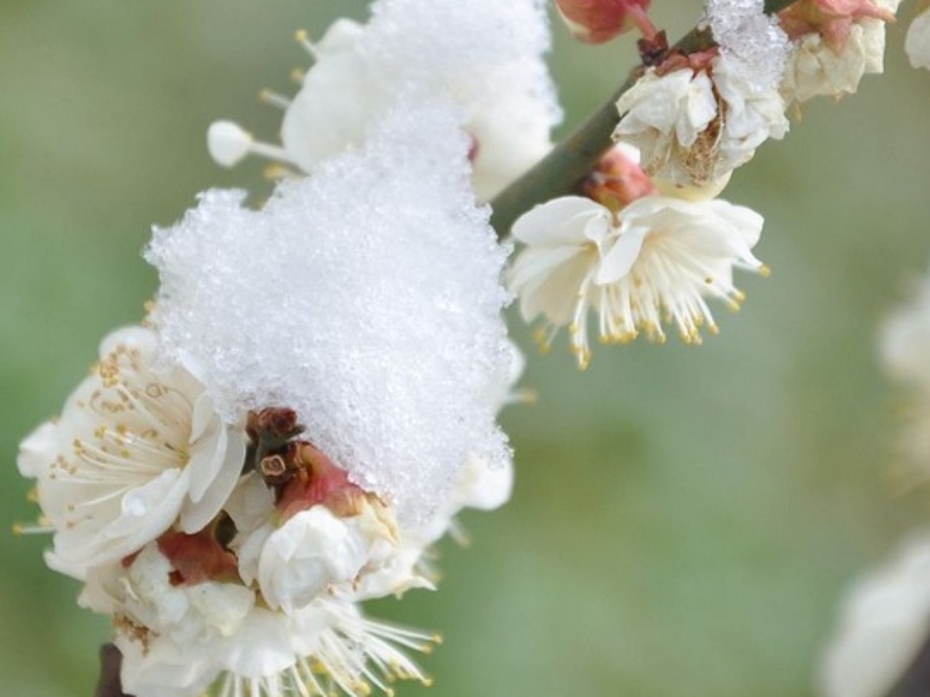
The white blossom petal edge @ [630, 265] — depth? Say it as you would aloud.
Two hundred twenty-one millimetres
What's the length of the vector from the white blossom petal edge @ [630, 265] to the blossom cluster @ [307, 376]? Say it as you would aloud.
Thirty-one millimetres
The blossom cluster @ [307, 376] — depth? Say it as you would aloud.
Two hundred twelve millimetres
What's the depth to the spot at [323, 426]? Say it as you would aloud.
Two hundred thirteen millimetres
